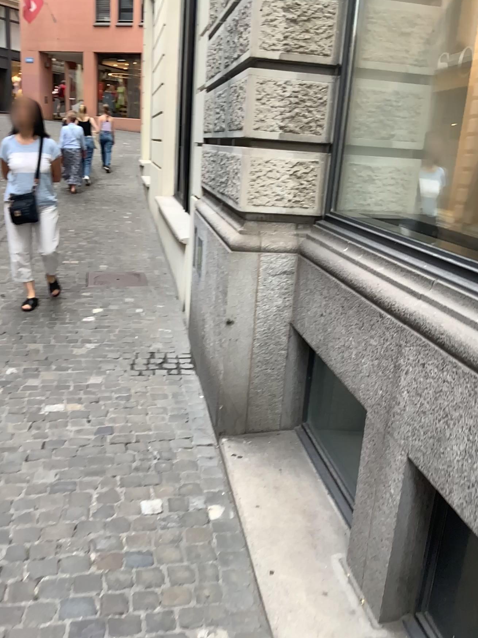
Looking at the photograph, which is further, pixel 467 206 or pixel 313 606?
pixel 467 206

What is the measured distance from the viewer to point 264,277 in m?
2.71

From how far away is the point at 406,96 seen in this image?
8.79ft

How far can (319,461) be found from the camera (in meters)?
2.57

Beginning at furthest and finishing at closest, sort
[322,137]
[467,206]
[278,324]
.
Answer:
[467,206]
[278,324]
[322,137]

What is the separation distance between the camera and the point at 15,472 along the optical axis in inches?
101

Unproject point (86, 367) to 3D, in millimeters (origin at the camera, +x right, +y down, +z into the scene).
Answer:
(-994, 319, 3813)

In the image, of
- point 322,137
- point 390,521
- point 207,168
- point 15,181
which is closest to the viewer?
point 390,521

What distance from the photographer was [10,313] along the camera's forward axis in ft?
15.7

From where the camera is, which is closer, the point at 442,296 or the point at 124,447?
the point at 442,296

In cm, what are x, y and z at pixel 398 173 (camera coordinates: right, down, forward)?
(76, -69, 277)

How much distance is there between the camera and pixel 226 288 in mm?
2847

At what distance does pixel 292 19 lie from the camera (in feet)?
7.95

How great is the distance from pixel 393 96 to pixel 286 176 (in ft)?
2.04

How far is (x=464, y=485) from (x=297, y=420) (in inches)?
66.9

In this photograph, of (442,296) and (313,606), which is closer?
(442,296)

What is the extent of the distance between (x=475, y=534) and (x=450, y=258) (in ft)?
2.55

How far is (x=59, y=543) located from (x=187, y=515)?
1.61 feet

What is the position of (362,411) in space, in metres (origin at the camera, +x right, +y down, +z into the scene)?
(0.51, 0.38, 2.38)

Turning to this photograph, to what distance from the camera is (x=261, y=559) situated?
6.76ft

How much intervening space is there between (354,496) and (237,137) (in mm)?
1612

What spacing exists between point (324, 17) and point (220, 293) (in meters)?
1.35

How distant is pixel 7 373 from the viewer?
365cm
